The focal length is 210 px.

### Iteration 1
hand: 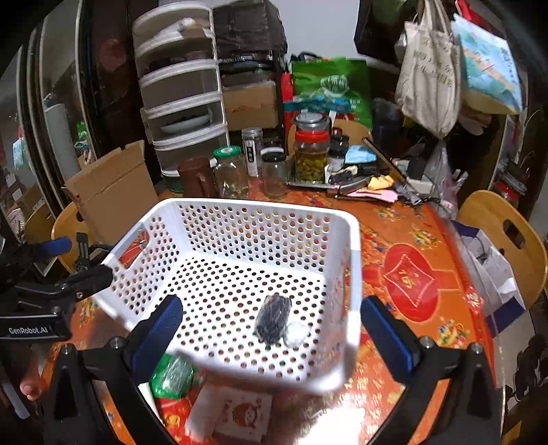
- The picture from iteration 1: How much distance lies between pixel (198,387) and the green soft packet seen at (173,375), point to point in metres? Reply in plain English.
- Pixel (198,387) and the green soft packet seen at (173,375) are 0.036m apart.
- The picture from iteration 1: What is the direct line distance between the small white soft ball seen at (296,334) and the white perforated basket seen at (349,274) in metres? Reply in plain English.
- Going straight from the small white soft ball seen at (296,334) to the white perforated basket seen at (349,274) covers 0.106m.

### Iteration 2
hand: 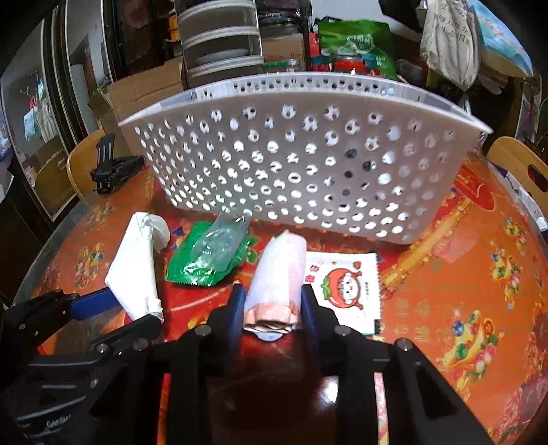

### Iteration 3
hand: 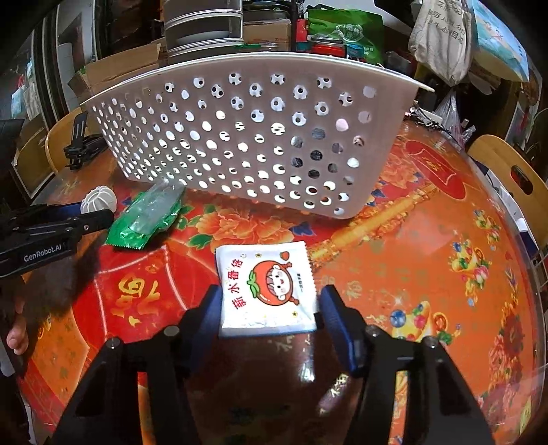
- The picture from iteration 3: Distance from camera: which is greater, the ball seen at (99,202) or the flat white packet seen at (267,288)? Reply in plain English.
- Out of the ball seen at (99,202) and the flat white packet seen at (267,288), the one further from the camera is the ball.
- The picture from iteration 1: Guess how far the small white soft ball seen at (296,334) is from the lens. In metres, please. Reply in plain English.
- The camera sees the small white soft ball seen at (296,334) at a depth of 0.239m.
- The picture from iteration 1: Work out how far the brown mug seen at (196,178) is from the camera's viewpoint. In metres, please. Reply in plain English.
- From the lens, the brown mug seen at (196,178) is about 0.463m away.
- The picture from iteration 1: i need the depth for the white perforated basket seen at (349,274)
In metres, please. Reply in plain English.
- The z-distance from the camera to the white perforated basket seen at (349,274) is 0.195m.
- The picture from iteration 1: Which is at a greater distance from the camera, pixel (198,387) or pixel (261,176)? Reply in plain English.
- Of pixel (198,387) and pixel (261,176), the one farther from the camera is pixel (261,176).
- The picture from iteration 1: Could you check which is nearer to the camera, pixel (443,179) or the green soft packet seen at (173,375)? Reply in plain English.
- Of pixel (443,179) and the green soft packet seen at (173,375), the shallower in depth is the green soft packet seen at (173,375).
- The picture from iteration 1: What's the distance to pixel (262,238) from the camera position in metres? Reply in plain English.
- Along the camera's viewing axis, pixel (262,238) is 0.317m out.
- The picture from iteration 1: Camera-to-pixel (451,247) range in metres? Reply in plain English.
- Along the camera's viewing axis, pixel (451,247) is 0.343m out.
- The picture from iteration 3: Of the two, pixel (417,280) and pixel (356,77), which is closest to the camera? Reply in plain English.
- Of pixel (356,77) and pixel (417,280), the one nearer the lens is pixel (356,77).
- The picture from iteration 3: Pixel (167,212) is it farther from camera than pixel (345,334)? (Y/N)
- Y
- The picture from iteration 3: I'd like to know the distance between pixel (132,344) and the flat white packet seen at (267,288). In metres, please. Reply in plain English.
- Measured in 3D, the distance from pixel (132,344) to the flat white packet seen at (267,288) is 0.084m.
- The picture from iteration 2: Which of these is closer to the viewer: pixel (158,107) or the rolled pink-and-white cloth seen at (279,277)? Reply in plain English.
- Checking pixel (158,107) against the rolled pink-and-white cloth seen at (279,277), the one with less depth is the rolled pink-and-white cloth seen at (279,277).
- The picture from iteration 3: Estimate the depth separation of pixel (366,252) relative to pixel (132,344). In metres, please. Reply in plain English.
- Relative to the camera, pixel (366,252) is deeper than pixel (132,344) by 0.090m.
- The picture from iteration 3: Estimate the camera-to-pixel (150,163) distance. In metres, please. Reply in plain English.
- Measured from the camera, pixel (150,163) is 0.163m away.
